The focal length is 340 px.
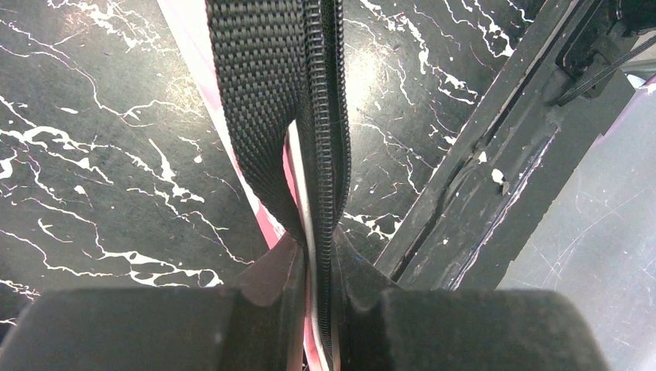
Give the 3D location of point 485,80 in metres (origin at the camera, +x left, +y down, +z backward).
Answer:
(-0.163, -0.108, -0.331)

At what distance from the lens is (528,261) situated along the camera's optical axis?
39.7 centimetres

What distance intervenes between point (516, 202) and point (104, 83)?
0.41m

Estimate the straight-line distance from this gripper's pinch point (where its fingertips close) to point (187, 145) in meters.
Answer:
0.17

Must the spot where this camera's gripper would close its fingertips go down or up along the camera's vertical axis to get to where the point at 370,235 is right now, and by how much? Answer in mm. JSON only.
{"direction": "down", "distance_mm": 28}

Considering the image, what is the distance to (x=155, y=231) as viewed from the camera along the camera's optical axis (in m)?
0.28

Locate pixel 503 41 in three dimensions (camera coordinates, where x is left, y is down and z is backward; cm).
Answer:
(-17.9, -14.6, -32.8)

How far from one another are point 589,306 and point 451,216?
0.889 ft

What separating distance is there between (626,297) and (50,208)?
67.8 cm

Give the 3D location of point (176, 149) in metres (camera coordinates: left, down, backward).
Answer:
(0.116, -0.032, -0.269)

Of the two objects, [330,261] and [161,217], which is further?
[161,217]

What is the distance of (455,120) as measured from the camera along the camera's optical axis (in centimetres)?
33.2

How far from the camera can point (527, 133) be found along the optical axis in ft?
1.18

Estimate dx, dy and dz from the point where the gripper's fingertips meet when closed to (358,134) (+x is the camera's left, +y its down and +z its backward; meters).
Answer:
(-0.036, -0.067, -0.157)

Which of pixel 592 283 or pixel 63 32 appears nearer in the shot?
pixel 63 32

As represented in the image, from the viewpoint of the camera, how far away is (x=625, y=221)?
429mm

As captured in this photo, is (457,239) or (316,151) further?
(457,239)

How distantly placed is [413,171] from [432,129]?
0.145ft

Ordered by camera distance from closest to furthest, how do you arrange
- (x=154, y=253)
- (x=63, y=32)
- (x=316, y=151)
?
(x=316, y=151) < (x=63, y=32) < (x=154, y=253)

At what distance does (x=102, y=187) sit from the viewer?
0.26 metres

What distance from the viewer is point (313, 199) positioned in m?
0.10

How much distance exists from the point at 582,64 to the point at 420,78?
0.19 meters

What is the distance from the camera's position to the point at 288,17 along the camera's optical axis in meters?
0.07

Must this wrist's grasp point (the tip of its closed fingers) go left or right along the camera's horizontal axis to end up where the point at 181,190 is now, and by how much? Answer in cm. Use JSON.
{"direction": "left", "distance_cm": 11.4}

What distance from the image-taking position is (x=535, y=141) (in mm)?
365

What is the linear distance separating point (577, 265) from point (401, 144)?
0.995ft

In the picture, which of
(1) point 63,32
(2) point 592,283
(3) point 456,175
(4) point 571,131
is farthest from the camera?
(2) point 592,283
